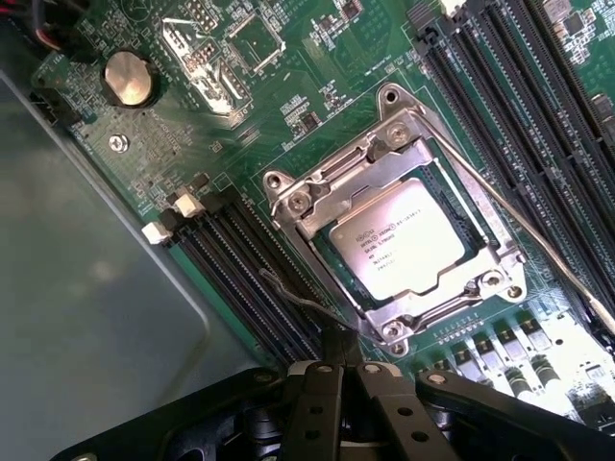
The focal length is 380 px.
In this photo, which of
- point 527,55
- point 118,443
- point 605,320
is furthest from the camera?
point 605,320

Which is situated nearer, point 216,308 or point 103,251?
point 103,251

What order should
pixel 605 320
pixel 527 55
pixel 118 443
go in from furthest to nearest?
1. pixel 605 320
2. pixel 527 55
3. pixel 118 443

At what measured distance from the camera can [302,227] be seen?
153mm

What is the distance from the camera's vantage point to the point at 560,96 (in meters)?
0.128

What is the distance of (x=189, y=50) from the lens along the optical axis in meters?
0.145

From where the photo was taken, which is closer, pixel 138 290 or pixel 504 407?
pixel 504 407

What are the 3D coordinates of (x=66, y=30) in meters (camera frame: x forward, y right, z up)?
(0.141, -0.090, 0.077)

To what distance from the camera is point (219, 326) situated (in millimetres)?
180

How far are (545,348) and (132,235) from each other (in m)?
0.183

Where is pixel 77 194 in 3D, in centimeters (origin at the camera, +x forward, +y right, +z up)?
(15.3, -9.4, 1.7)

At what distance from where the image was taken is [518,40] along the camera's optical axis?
123mm

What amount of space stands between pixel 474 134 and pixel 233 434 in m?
0.124

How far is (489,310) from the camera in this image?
0.524ft

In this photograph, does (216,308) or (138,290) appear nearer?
(138,290)

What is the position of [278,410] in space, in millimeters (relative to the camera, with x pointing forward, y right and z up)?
(99, -8, -46)

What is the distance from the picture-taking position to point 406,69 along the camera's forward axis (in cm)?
13.5

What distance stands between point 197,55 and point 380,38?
2.72 inches

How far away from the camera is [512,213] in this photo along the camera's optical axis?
14.2 centimetres

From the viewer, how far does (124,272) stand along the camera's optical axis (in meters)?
0.153

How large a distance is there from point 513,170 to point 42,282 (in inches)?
6.58

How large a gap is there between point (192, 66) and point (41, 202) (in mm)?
76

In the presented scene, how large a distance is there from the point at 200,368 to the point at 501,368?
0.431 ft
